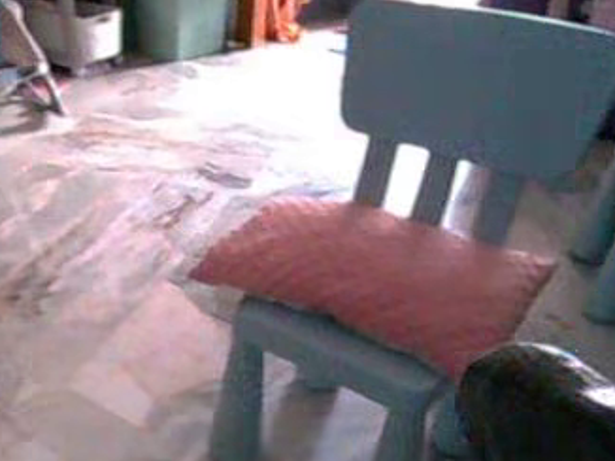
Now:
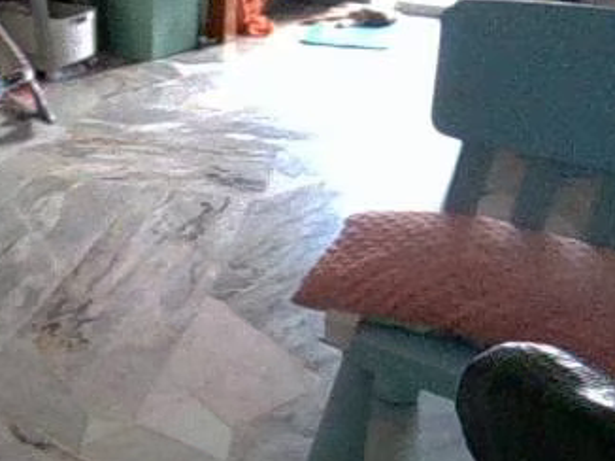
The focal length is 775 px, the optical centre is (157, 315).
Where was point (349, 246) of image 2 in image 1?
[249, 228]
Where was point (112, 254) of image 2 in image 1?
[87, 237]
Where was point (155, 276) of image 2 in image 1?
[121, 260]
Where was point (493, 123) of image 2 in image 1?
[389, 120]
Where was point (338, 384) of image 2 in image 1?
[231, 358]
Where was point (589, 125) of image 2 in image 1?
[475, 123]
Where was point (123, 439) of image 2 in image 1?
[50, 401]
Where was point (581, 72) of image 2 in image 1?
[468, 72]
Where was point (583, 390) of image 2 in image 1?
on the gripper
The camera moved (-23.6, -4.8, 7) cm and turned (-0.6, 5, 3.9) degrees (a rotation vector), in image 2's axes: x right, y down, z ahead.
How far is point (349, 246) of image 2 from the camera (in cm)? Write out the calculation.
In image 1: (249, 228)
Lens distortion: small
With the camera's turn undone = (249, 228) rotated by (0.6, -5, -3.9) degrees = (175, 217)
Shift in x = 175 - 349 = -174 px
Pixels from centre = 175 - 157 = 18 px
Depth = (focal length * move right - pixels from centre * move ahead) / shift = (775 * (-23.6) - 18 * 7) / (-174) = (-18290 - 126) / (-174) = -18416 / (-174) = 105.8 cm
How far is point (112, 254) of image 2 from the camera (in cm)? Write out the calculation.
In image 1: (87, 237)
Lens distortion: small
With the camera's turn undone = (87, 237) rotated by (0.6, -5, -3.9) degrees = (13, 235)
Shift in x = 13 - 112 = -99 px
Pixels from centre = 13 - 157 = -144 px
Depth = (focal length * move right - pixels from centre * move ahead) / shift = (775 * (-23.6) - (-144) * 7) / (-99) = (-18290 - (-1008)) / (-99) = -17282 / (-99) = 174.6 cm
